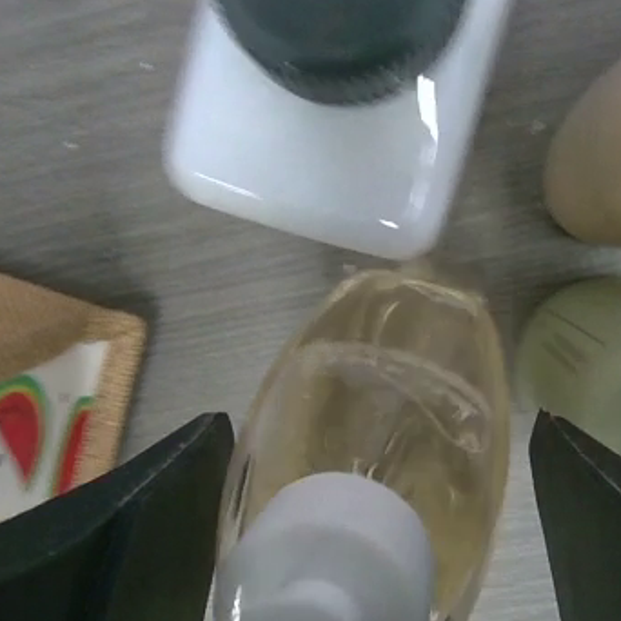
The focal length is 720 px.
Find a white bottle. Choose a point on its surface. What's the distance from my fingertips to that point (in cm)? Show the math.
Where the fingertips would meet: at (381, 431), depth ≈ 14.9 cm
White bottle: at (347, 33), depth ≈ 9.0 cm
Forward = object depth - fingertip depth = 9.0 - 14.9 = -5.9 cm
Right of the fingertips ≈ -0.3 cm
Down from the fingertips ≈ -5.8 cm
Total distance = sqrt(forward^2 + right^2 + down^2) = sqrt((-5.9)^2 + (-0.3)^2 + (-5.8)^2) = 8.3 cm
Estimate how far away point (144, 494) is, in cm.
10.1
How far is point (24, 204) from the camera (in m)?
0.277
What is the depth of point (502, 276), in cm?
26.9
